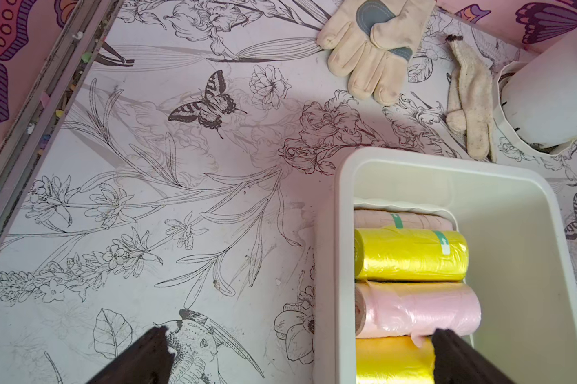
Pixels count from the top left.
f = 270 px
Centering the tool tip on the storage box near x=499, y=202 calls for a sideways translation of 20.2 centimetres right.
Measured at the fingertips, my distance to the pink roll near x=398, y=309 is 17.4 centimetres.
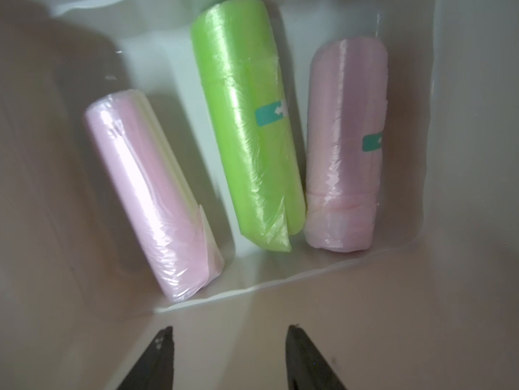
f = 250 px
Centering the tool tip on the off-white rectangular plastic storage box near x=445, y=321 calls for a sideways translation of 12.6 centimetres right.
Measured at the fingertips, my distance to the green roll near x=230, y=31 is 14.3 centimetres.
